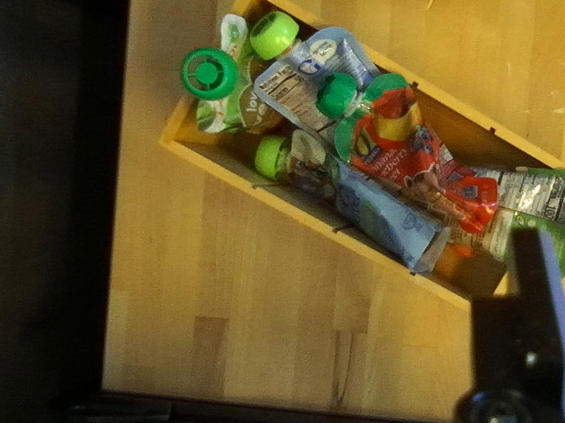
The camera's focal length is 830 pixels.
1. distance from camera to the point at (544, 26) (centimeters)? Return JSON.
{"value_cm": 61.1}
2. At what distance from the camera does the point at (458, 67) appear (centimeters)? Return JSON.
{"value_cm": 63.2}
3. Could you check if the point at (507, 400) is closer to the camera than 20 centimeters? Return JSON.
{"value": true}
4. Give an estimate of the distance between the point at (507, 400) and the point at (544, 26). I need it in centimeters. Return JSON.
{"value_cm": 56.2}
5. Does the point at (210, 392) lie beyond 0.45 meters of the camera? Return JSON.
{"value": true}
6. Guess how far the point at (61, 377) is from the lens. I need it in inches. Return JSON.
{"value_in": 36.5}
